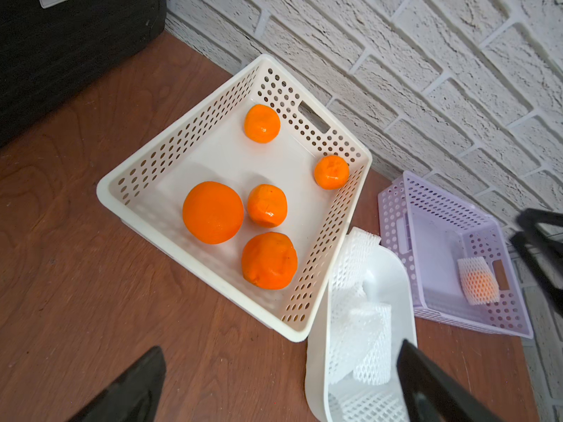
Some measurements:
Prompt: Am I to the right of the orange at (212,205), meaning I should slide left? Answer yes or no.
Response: Yes

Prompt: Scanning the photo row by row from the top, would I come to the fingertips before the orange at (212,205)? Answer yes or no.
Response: No

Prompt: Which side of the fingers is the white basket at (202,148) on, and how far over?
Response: Left 5.0 in

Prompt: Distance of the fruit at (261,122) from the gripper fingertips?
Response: Approx. 14.2 in

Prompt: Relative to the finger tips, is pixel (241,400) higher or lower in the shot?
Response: Lower

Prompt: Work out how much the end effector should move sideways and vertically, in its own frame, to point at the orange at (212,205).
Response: Left 3.4 in; down 1.2 in

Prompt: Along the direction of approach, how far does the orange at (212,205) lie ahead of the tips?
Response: Approx. 8.0 in

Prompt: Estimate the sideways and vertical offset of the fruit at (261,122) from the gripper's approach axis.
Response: Left 1.4 in; up 1.7 in

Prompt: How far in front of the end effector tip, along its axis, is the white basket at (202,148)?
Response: Approx. 12.6 in

